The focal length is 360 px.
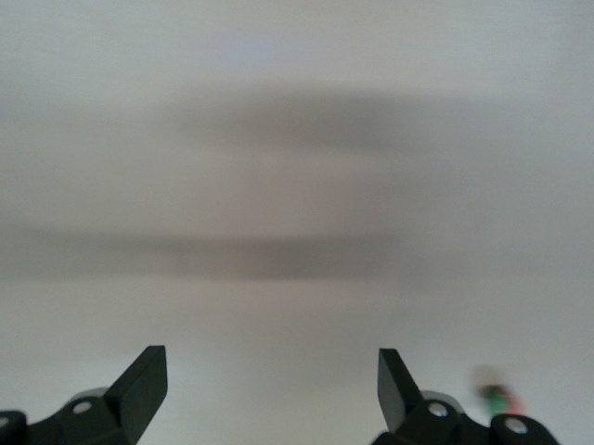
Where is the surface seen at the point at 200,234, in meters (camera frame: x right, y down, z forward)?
(-0.068, 0.007, 0.245)

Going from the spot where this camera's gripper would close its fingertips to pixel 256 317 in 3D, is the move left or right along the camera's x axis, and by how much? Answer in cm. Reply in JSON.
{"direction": "left", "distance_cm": 2.3}

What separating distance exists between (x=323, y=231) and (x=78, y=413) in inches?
7.15

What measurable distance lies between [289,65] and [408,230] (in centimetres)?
14.3

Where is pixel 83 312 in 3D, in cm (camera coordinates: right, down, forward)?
(-15.7, 6.5, 25.9)

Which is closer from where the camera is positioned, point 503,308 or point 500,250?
point 500,250

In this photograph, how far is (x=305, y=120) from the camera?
22.2cm

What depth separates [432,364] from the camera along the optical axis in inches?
13.12

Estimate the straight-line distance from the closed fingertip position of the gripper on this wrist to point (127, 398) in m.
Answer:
0.066

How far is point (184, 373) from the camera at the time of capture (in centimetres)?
29.6

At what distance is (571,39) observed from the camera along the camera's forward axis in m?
0.222

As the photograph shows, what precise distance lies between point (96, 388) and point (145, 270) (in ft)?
0.403

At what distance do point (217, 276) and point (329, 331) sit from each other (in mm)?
105

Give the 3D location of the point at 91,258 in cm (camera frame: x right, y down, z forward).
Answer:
(-14.1, 2.3, 24.2)

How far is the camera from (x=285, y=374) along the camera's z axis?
12.28 inches

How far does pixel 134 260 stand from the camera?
24.7 centimetres

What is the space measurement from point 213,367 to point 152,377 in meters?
0.175

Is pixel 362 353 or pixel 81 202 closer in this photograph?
pixel 81 202

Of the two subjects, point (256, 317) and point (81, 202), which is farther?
point (256, 317)

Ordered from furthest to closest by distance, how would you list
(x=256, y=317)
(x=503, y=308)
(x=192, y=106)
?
(x=503, y=308), (x=256, y=317), (x=192, y=106)

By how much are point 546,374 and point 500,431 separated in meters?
0.347

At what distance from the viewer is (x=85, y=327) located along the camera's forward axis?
0.868 feet

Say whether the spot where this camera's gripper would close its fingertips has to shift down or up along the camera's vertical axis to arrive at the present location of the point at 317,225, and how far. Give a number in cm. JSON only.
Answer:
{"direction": "up", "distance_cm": 5.8}

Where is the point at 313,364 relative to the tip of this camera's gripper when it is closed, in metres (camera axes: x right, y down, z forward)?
(0.023, 0.063, 0.148)

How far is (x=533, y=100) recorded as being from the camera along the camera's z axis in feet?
0.775

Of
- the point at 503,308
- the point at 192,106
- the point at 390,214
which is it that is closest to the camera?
the point at 192,106

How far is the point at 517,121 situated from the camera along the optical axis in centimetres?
24.1
